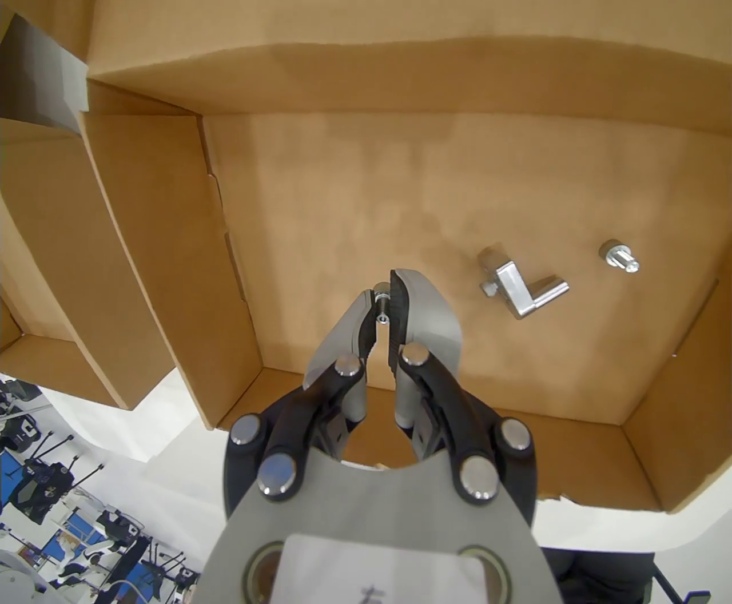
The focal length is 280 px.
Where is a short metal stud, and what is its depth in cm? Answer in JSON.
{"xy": [618, 255], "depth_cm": 13.9}
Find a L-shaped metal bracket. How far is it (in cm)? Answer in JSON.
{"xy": [514, 287], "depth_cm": 14.5}
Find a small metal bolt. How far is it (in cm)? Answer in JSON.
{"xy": [382, 309], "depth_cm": 12.2}
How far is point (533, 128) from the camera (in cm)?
13.1
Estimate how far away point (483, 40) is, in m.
0.07
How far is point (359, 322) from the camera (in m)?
0.11
